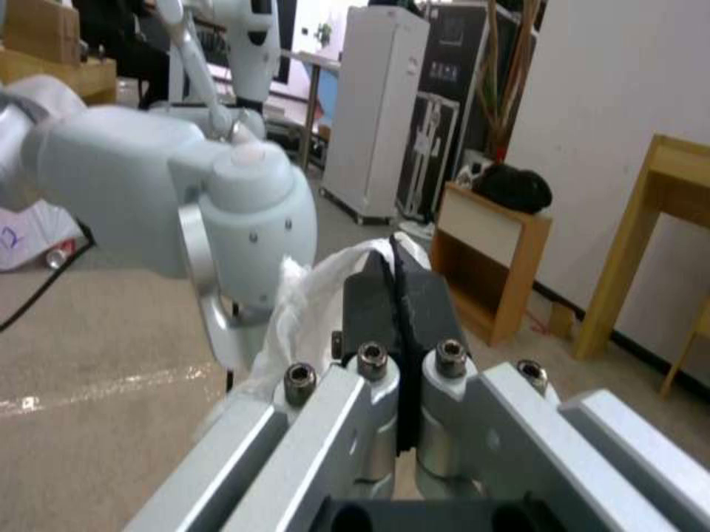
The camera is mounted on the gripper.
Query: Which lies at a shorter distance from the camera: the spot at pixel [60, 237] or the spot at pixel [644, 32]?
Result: spot at pixel [60, 237]
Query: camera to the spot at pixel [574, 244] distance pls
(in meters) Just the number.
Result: 2.08
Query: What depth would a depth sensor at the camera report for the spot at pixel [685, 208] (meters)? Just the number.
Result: 1.60
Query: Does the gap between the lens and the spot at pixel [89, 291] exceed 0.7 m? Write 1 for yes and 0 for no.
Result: 1
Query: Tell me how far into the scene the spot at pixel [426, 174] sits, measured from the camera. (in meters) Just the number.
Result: 2.85
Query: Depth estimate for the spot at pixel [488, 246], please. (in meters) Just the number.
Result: 1.53
